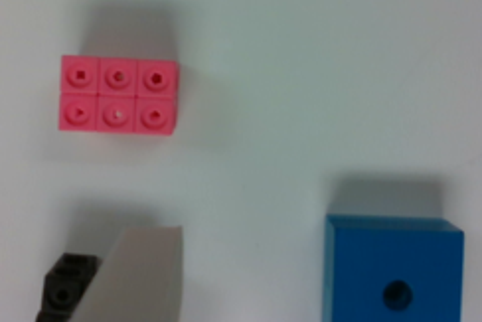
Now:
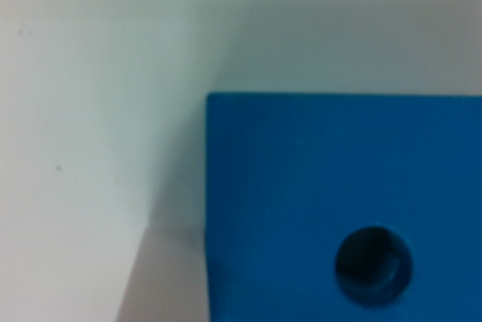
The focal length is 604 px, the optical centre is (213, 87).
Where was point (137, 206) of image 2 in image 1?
[292, 261]
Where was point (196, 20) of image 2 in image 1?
[319, 182]
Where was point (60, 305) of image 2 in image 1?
[259, 301]
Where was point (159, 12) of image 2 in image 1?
[303, 178]
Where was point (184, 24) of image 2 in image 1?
[314, 183]
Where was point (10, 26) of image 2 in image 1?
[240, 183]
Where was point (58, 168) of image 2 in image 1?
[259, 244]
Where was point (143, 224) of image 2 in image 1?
[294, 269]
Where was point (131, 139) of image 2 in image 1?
[290, 232]
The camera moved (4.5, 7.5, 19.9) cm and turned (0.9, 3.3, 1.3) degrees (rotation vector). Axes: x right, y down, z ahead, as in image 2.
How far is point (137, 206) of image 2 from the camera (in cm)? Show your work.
Same point in image 1: (292, 261)
Lens distortion: small
With the camera's turn undone = (292, 261) rotated by (-0.9, -3.3, -1.3) degrees = (261, 269)
Disparity in x = 261 - 137 = 124 px
Pixels from centre = 261 - 213 = 48 px
Depth = (focal length * move right - pixels from centre * move ahead) / disparity = (604 * 4.5 - 48 * 19.9) / 124 = (2718 - 955.2) / 124 = 1762.8 / 124 = 14.2 cm
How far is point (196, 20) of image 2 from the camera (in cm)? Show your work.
Same point in image 1: (319, 182)
Lens distortion: small
With the camera's turn undone = (319, 182) rotated by (-0.9, -3.3, -1.3) degrees = (286, 189)
Disparity in y = 189 - 20 = 169 px
Pixels from centre = 189 - 87 = 102 px
Depth = (focal length * move down - pixels from centre * move ahead) / disparity = (604 * 7.5 - 102 * 19.9) / 169 = (4530 - 2029.8) / 169 = 2500.2 / 169 = 14.8 cm
